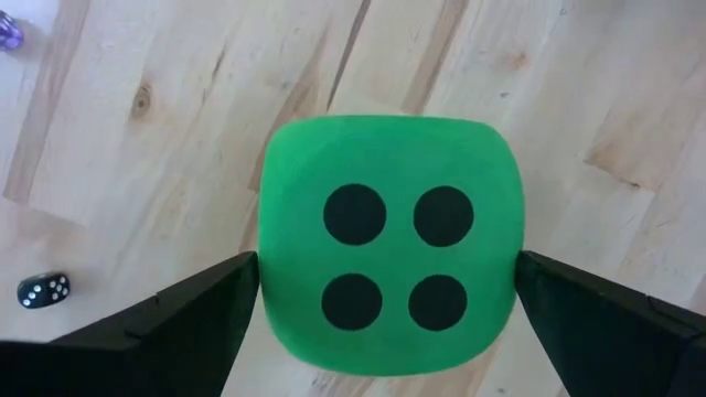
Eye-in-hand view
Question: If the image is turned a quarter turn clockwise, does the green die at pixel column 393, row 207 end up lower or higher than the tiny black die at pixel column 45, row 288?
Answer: Lower.

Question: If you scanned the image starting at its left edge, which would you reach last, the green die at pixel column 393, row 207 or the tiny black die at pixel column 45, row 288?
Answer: The green die.

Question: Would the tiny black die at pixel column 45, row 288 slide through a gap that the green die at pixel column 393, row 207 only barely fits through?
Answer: Yes.

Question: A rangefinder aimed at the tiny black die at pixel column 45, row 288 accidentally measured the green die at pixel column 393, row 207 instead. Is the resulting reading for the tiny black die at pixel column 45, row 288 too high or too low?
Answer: Too low.

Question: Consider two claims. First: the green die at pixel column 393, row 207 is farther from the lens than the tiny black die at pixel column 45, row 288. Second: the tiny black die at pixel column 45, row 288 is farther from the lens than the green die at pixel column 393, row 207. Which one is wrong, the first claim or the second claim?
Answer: The first claim.

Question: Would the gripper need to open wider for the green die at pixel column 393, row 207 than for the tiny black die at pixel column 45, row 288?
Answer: Yes.

